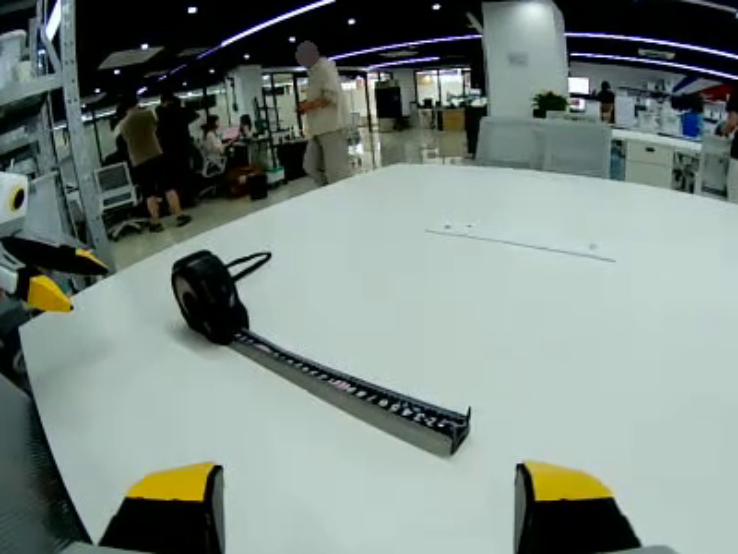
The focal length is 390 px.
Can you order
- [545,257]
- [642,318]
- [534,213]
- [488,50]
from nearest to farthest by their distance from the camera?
1. [642,318]
2. [545,257]
3. [534,213]
4. [488,50]

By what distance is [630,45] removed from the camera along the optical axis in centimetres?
469.3

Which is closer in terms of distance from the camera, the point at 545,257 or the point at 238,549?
the point at 238,549

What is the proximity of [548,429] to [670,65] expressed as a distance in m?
7.598

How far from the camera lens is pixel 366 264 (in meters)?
0.512

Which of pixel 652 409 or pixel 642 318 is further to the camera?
pixel 642 318

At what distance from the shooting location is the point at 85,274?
365mm

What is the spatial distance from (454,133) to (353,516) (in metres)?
5.690

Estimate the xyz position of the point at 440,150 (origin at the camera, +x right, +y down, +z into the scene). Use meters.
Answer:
(0.939, -1.680, 4.936)

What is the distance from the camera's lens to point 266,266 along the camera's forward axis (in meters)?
0.544

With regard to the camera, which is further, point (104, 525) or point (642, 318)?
point (642, 318)

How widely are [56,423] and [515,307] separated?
0.469 meters

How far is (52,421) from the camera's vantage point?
259 millimetres

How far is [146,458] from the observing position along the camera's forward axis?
23.0 cm

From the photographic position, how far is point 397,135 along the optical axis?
5.222 meters

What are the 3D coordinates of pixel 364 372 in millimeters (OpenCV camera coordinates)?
(-4, 77, 312)

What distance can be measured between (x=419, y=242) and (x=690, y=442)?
0.441 meters

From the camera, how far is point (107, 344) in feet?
1.256

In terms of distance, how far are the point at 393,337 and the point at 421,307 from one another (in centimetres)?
5.8

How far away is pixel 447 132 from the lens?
528.7 centimetres

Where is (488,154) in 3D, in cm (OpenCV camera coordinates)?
(37.8, -39.2, 116.0)

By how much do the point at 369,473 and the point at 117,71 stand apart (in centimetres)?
659.5

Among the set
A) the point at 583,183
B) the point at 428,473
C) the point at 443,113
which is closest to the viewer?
the point at 428,473
